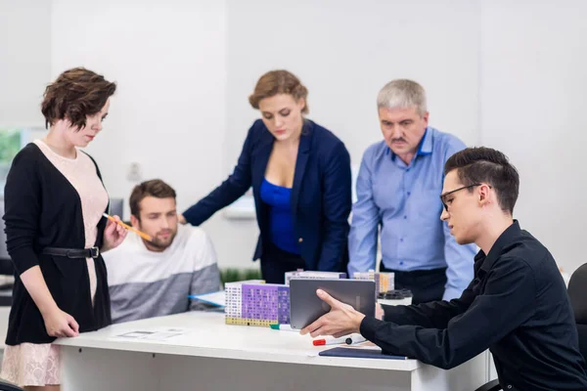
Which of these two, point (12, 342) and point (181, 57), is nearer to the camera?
point (12, 342)

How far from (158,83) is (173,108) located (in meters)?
0.22

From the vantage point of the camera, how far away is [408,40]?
4.67m

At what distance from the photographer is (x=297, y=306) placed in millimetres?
2061

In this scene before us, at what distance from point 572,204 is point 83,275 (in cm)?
294

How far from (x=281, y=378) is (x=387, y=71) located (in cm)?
274

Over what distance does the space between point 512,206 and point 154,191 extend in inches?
70.7

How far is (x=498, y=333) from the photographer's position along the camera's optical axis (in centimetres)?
174

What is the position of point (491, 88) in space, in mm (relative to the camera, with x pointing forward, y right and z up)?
(4469, 1161, 628)

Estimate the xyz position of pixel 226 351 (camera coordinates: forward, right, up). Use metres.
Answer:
(2.01, -0.18, -0.41)

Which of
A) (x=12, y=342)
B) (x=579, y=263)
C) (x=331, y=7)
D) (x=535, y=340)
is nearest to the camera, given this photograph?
(x=535, y=340)

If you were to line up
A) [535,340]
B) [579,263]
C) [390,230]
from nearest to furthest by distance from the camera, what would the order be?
1. [535,340]
2. [390,230]
3. [579,263]

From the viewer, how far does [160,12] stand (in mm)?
5383

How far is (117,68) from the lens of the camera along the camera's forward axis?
549 cm

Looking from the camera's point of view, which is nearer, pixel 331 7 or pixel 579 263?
pixel 579 263

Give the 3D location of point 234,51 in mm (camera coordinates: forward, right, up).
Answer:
(5121, -398, 969)

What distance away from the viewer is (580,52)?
4.20 metres

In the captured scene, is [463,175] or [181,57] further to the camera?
[181,57]

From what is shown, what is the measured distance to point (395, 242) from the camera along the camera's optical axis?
9.57 ft

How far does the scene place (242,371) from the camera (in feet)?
8.20

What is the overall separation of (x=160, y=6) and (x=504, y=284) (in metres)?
4.19

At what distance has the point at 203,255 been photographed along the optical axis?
10.7 ft

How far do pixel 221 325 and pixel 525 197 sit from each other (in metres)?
2.45
